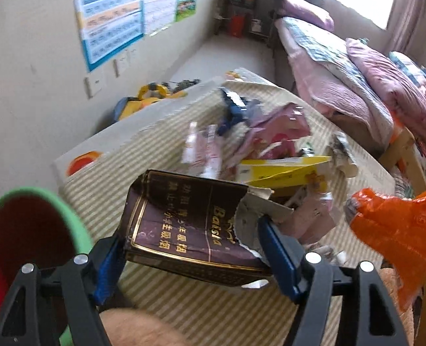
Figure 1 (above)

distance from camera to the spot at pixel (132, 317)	15 centimeters
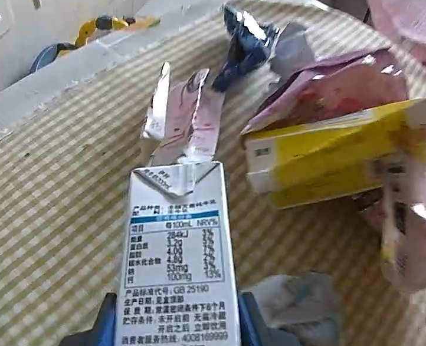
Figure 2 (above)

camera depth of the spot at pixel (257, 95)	32 centimeters
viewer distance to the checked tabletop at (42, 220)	23 centimeters
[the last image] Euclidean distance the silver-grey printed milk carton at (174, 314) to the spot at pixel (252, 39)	27 centimeters
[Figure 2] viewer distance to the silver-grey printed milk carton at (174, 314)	10 centimeters
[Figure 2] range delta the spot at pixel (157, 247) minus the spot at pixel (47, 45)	-67 centimeters
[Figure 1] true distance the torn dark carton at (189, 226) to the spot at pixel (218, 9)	247 centimeters
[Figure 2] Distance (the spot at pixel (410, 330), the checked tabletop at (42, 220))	27 centimeters
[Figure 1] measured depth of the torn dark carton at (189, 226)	10 centimeters
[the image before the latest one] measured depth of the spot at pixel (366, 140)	47 centimeters
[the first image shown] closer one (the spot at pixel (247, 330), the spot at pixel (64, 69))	the spot at pixel (247, 330)
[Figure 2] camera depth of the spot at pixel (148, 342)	9 centimeters
